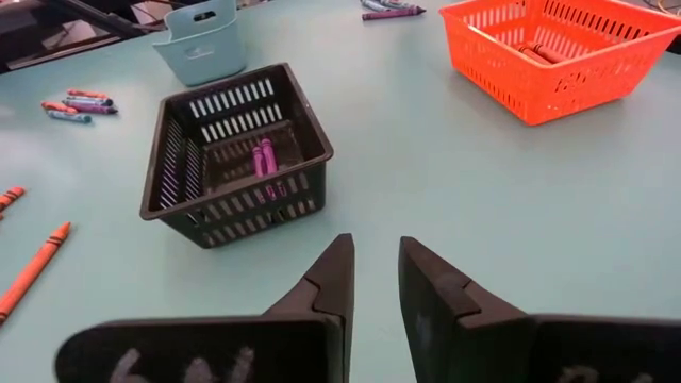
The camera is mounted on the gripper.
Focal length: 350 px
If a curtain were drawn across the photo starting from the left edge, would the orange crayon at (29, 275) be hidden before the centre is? yes
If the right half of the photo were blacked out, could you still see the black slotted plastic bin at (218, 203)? yes
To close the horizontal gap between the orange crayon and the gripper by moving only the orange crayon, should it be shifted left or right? right
